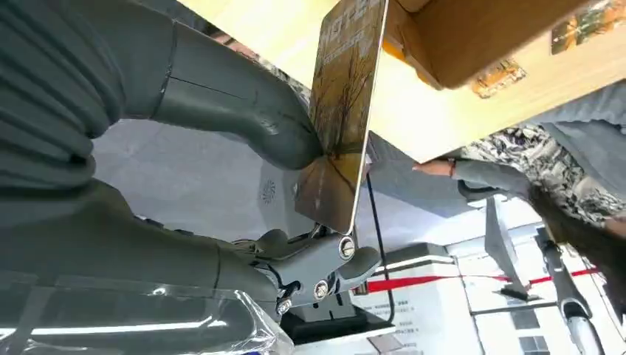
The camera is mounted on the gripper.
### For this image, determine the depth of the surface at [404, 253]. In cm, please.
around 439.0 cm

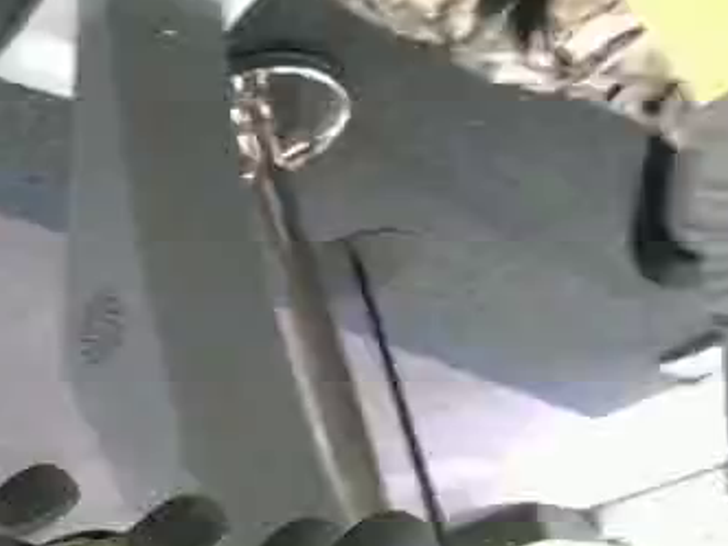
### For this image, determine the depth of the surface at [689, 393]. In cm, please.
around 356.8 cm

